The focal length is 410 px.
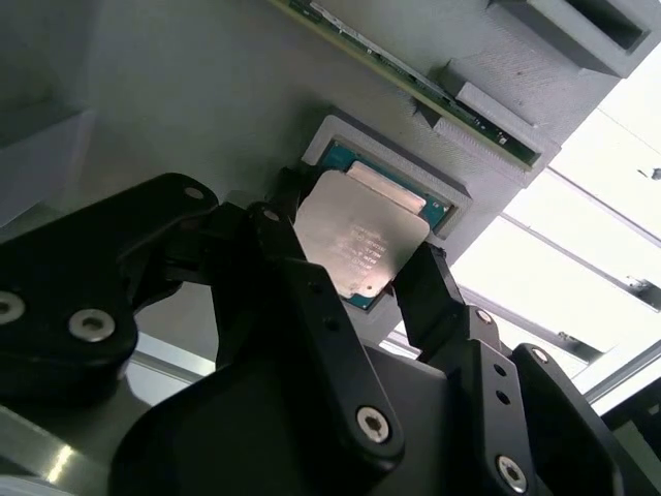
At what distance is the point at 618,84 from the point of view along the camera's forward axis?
0.134m

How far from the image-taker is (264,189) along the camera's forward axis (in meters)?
0.150

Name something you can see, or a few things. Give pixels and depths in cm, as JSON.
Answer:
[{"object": "cpu", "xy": [359, 241], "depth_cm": 14.2}]

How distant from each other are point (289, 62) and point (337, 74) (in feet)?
0.050

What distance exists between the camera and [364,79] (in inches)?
5.10

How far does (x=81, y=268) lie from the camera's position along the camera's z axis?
6.8 cm

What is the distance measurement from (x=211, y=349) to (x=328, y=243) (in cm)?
9.3

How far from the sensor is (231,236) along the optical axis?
4.20 inches

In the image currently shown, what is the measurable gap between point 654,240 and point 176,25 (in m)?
0.196

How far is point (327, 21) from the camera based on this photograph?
0.106 meters

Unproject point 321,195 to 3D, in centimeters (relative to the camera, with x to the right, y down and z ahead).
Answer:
(-0.2, -1.6, 13.3)

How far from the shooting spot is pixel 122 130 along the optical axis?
0.459 ft

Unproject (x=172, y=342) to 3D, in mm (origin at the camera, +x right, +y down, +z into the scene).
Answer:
(-74, 46, 194)

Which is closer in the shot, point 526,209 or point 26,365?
point 26,365

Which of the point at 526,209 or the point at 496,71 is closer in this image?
the point at 496,71

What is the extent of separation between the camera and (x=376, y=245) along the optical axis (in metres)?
0.142

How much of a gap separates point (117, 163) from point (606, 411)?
26.6cm

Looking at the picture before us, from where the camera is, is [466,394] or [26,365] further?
[466,394]
